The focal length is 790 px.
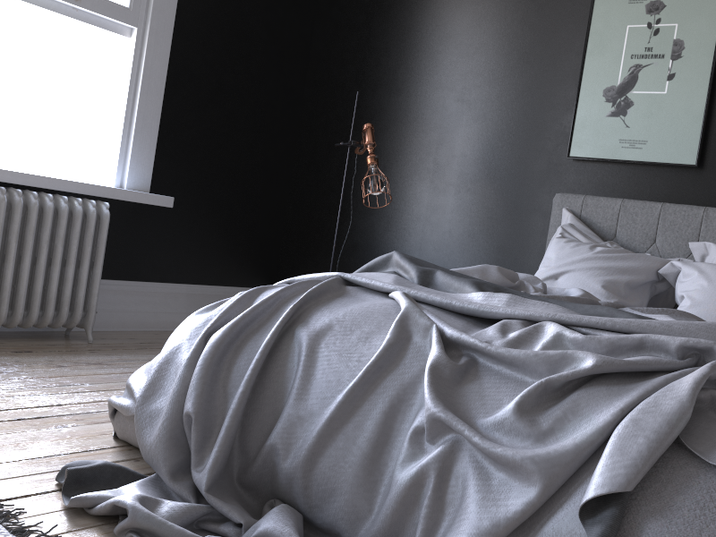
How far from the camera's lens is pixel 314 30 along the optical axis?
6.24 meters

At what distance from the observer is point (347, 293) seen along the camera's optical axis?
2.71m

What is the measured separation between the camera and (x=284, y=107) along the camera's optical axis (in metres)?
6.12

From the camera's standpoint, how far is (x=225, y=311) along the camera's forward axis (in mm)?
2629

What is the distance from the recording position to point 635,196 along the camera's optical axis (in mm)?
4568

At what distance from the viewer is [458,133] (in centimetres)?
536

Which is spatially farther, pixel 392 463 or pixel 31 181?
pixel 31 181

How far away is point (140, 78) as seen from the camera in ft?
16.3

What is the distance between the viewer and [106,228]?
4.65m

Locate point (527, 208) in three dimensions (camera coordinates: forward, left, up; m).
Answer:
(5.00, -1.08, 0.38)

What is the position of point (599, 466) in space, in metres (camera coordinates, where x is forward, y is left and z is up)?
(1.71, -0.53, -0.43)

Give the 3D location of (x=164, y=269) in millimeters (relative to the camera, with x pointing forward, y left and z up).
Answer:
(5485, 1319, -9)

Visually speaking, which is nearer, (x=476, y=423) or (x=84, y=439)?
(x=476, y=423)

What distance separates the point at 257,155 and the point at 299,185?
1.43 feet

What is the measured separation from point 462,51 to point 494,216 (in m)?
1.18

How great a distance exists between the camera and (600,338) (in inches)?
79.9

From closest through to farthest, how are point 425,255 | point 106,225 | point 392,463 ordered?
point 392,463
point 106,225
point 425,255

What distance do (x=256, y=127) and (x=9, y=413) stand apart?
336 centimetres

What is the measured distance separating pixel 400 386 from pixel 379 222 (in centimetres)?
360

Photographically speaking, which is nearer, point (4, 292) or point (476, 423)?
point (476, 423)

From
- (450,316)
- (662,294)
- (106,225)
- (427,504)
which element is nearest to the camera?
(427,504)

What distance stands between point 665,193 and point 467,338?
9.23ft

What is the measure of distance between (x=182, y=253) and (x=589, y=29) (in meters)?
3.07
